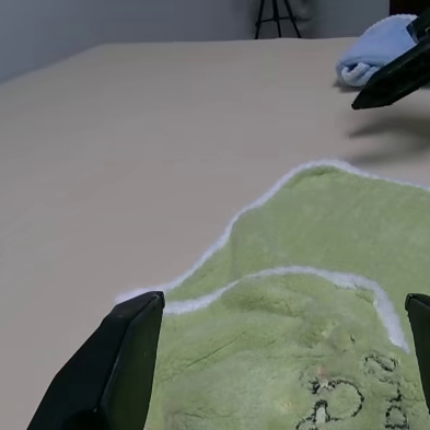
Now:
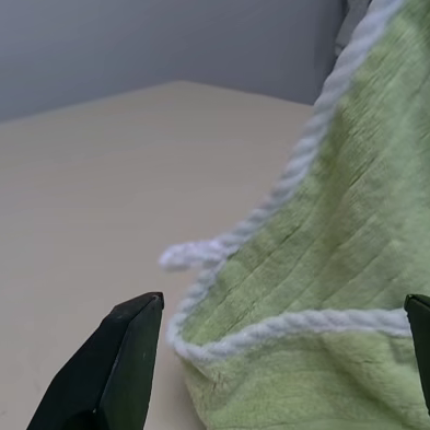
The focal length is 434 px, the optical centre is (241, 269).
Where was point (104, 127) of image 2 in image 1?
[30, 93]
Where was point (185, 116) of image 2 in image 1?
[104, 70]
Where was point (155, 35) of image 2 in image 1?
out of view
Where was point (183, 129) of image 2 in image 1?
[103, 81]
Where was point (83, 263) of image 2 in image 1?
[27, 193]
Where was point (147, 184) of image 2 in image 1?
[74, 129]
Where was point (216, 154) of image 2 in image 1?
[134, 95]
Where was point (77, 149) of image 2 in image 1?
[8, 115]
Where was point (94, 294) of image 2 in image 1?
[39, 211]
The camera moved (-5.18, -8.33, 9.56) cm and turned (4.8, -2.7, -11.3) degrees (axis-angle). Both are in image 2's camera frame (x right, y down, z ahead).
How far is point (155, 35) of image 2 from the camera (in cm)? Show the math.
Match in image 1: out of view, so can't triangulate
Depth ≈ 105.8 cm
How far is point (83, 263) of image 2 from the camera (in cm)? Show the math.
Match in image 1: (27, 193)
Lens distortion: small
Without the rotation = (27, 193) rotated by (-4.8, 2.7, 11.3) degrees = (69, 194)
Disparity in y = 194 − 263 = -69 px
Pixels from centre = 194 − 269 = -75 px
Depth = (focal length × move down − pixels from centre × move ahead) ÷ disparity = (434 × (-8.33) − (-75) × 9.56) ÷ (-69) = (-3615.22 − (-717)) ÷ (-69) = -2898.22 ÷ (-69) = 42.0 cm
